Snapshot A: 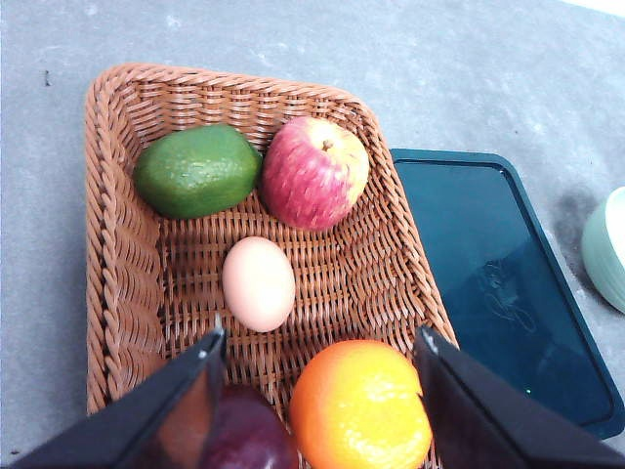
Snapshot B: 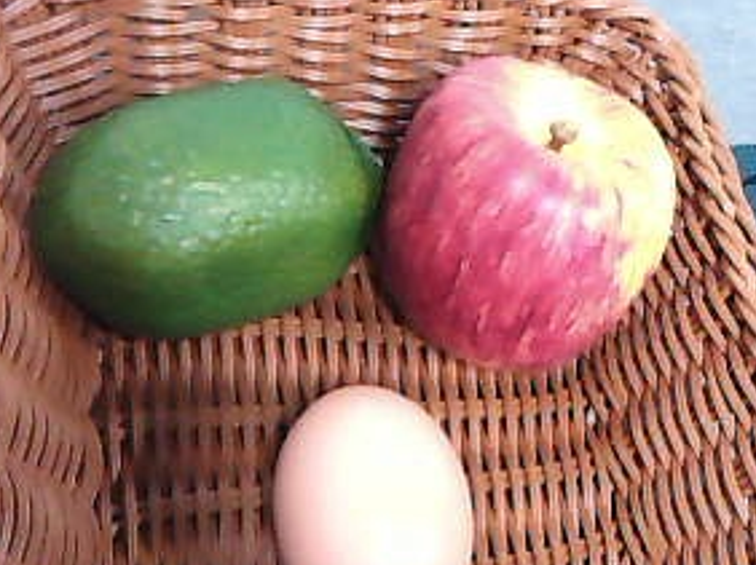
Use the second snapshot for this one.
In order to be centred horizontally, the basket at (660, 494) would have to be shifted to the left.
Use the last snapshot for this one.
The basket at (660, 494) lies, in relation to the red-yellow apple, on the right side of it in the image.
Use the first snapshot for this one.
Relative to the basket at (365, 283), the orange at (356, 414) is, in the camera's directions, 1.3 cm to the left, 5.5 cm down and 9.2 cm back.
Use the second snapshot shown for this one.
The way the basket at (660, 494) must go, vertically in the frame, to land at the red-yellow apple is up.
